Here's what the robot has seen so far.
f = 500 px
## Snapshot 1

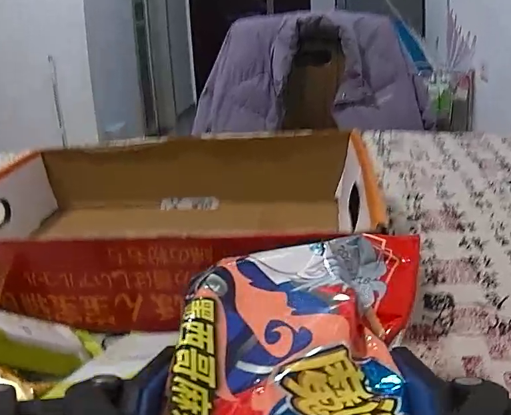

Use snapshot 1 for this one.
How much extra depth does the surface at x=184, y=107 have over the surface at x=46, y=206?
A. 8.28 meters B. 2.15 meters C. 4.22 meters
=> C
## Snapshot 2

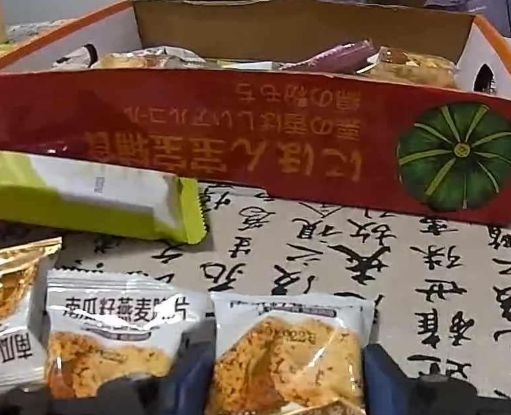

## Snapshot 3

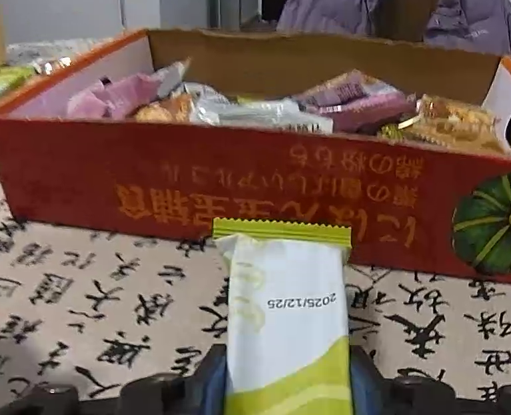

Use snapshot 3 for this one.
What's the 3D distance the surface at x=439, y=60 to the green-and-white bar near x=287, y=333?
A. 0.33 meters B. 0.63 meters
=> A
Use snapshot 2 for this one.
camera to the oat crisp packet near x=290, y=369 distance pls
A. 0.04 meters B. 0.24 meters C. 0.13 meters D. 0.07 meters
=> C
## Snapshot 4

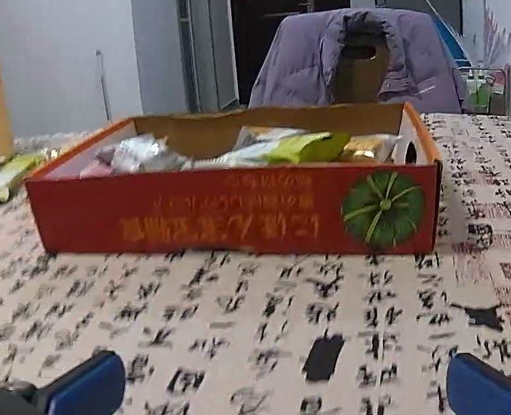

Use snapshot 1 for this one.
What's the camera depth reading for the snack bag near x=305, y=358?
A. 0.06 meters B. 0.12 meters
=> B
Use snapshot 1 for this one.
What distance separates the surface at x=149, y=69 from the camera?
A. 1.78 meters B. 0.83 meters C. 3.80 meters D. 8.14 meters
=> C
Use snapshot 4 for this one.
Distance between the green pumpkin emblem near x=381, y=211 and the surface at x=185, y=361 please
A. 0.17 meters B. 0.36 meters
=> A
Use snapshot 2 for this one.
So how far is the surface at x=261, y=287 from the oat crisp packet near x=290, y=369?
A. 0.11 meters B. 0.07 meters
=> B
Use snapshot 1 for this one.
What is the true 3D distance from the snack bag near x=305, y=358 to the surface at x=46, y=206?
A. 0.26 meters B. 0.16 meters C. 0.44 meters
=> C
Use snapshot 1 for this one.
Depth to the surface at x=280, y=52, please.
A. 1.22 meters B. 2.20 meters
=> A
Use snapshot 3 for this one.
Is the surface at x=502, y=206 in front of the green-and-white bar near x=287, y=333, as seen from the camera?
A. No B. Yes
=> A
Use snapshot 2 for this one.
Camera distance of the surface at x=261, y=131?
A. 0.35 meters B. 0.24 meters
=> B
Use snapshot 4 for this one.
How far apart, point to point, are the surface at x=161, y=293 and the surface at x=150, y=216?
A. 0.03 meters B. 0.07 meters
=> B
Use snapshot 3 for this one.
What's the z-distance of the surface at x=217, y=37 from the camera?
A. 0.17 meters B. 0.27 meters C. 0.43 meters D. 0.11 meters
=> C
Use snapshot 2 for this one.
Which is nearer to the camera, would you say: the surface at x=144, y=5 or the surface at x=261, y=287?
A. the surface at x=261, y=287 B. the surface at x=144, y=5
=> A
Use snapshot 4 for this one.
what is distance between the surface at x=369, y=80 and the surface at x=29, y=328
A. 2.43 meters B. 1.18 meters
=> B
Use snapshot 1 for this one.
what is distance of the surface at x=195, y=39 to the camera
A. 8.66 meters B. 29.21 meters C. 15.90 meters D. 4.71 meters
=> D
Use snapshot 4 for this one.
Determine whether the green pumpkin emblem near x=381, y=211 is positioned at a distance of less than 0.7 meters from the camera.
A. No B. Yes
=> B
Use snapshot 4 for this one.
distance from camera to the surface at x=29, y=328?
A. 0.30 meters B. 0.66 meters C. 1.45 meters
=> A
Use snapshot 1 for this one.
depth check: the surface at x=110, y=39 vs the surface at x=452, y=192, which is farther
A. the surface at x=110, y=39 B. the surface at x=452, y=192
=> A
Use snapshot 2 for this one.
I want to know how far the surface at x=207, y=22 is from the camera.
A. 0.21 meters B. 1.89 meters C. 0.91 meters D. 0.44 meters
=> D
